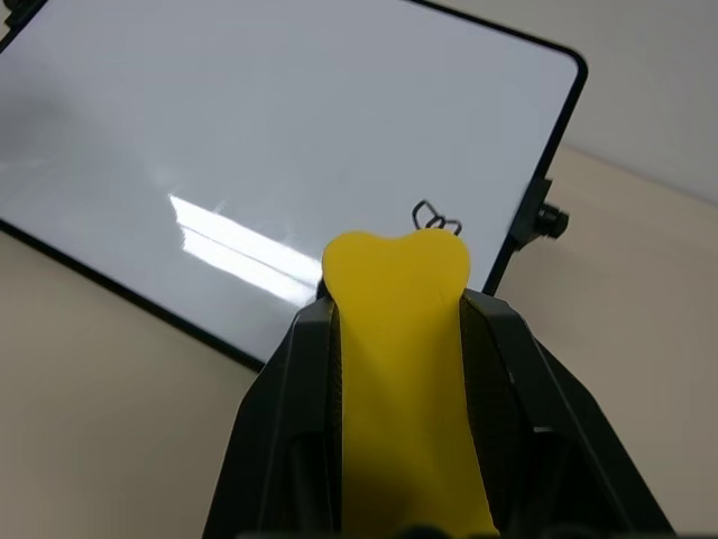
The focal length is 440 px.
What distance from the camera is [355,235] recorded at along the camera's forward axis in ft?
0.34

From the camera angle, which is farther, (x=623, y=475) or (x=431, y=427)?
(x=431, y=427)

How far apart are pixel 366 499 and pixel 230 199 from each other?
15.4 cm

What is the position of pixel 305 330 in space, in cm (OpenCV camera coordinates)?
(-0.8, 1.1, 7.8)

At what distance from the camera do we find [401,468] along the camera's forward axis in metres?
0.09

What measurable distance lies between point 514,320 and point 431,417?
0.088 feet

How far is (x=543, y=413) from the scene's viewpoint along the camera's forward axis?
63 mm

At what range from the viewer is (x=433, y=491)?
0.09 m

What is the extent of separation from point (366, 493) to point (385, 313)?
0.115 feet

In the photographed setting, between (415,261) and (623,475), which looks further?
(415,261)

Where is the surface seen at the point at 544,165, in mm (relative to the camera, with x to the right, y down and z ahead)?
(83, -45, 192)

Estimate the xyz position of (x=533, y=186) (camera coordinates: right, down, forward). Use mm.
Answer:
(77, -35, 187)

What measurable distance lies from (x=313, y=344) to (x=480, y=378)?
0.03 m

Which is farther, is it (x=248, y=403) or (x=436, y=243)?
(x=436, y=243)

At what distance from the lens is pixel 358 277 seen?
0.10 m

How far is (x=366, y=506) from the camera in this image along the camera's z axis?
0.08 m

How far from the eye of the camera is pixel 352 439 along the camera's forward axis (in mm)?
87

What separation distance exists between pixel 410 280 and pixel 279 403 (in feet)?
0.14

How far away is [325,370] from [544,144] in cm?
17.1

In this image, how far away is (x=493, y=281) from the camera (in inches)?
6.96

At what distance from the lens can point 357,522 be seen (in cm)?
7.8
